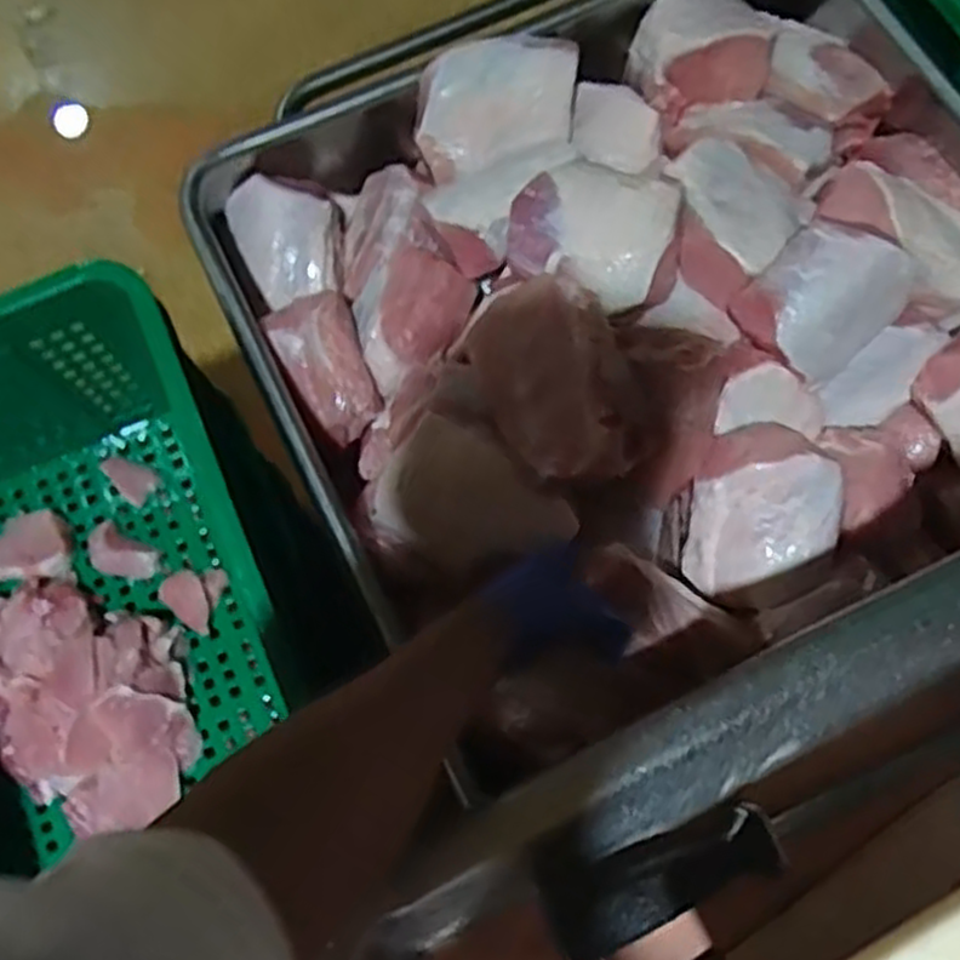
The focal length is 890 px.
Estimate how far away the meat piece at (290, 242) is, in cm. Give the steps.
Endpoints: (273, 179), (273, 311)
Physical size ~ 12.0 cm
Size in pixels = 311 - 179 = 132 px
Distance from the camera = focal length * physical size / size in pixels = 890 * 12.0 / 132 = 80.9 cm
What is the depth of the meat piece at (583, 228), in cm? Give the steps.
Endpoints: (517, 195), (661, 259)
Physical size ~ 12.8 cm
Size in pixels = sqrt((661 - 517)**2 + (259 - 195)**2) = 158 px
Distance from the camera = focal length * physical size / size in pixels = 890 * 12.8 / 158 = 72.1 cm
